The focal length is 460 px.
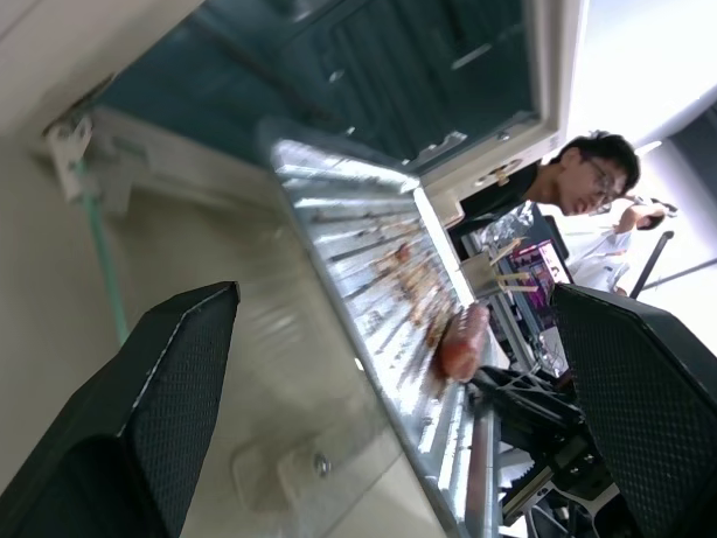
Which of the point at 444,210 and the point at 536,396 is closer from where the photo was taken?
the point at 536,396

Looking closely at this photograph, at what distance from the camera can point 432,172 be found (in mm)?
413

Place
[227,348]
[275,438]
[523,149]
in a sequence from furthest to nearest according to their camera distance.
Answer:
[523,149], [275,438], [227,348]

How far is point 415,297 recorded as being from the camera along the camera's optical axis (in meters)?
0.233

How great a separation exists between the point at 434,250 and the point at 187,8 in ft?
0.839

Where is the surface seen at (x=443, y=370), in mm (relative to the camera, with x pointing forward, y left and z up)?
(219, -40, -49)

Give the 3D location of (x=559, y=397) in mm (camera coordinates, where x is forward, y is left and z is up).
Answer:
(242, -107, -68)

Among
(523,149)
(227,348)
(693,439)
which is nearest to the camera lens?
(693,439)

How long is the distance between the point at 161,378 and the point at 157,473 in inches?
0.51

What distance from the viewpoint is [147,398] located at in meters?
0.062

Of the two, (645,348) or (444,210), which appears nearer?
(645,348)

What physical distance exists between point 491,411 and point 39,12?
239 mm

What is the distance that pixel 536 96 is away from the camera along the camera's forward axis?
35.5cm

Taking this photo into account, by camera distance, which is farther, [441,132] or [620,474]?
[441,132]

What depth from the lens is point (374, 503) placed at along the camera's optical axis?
9.45 inches

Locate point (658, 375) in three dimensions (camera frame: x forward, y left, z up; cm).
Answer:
(6.7, -4.5, -1.6)

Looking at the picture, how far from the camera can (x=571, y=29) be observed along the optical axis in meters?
0.282

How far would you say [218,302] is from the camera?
9.1 centimetres

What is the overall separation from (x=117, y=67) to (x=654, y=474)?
0.161 metres

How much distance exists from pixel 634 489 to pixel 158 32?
0.488 ft

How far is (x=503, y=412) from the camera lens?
242mm

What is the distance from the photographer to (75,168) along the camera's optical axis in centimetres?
15.7

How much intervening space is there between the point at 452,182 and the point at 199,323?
0.356m
